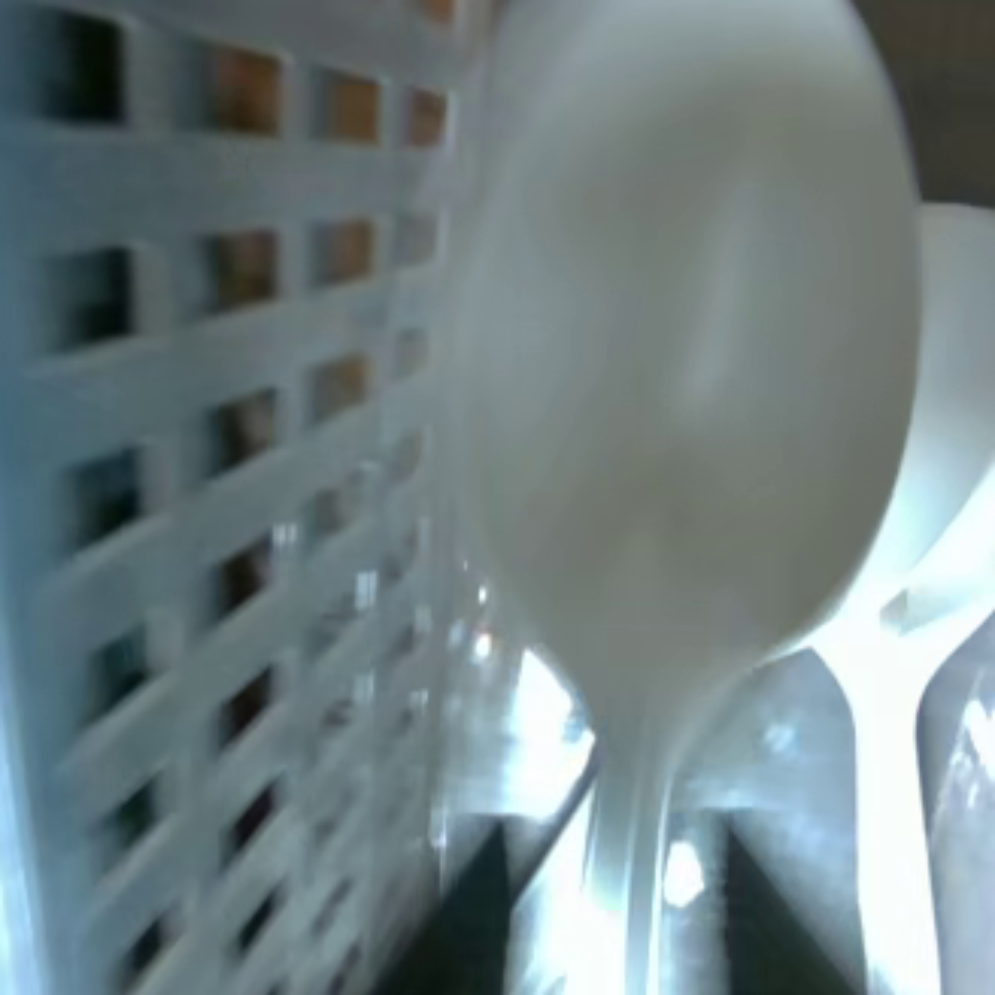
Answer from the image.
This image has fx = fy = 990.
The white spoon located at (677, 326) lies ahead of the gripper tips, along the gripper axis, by 57 mm.
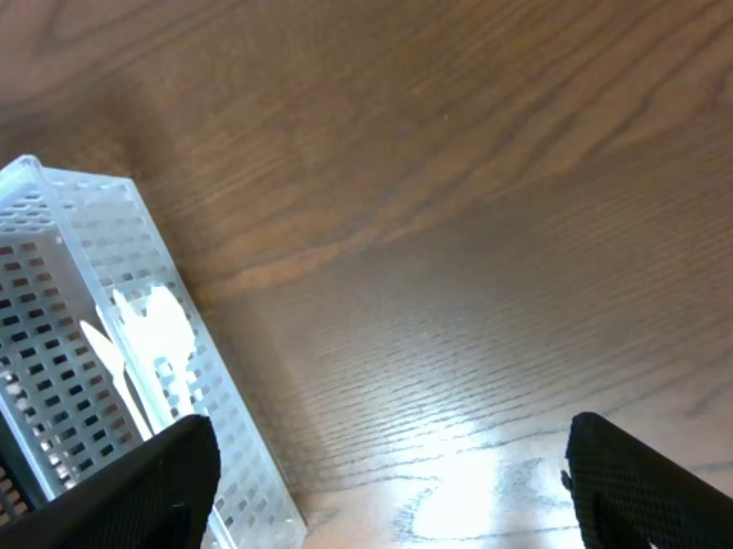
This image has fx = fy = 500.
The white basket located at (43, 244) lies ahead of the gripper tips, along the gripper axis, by 304 mm.
